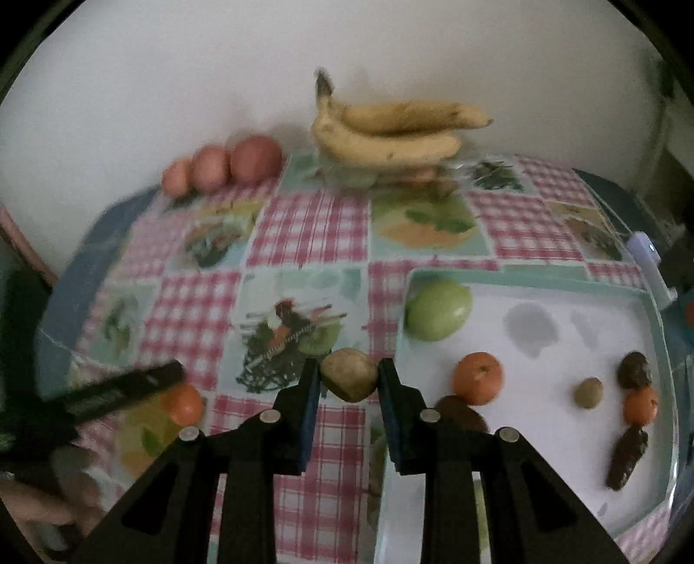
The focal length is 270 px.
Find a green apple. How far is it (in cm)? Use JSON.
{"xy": [438, 307], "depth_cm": 17.0}
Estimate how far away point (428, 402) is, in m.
0.169
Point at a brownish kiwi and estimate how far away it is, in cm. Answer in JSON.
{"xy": [350, 375], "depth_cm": 11.1}
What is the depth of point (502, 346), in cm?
18.1
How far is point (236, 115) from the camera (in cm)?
34.3
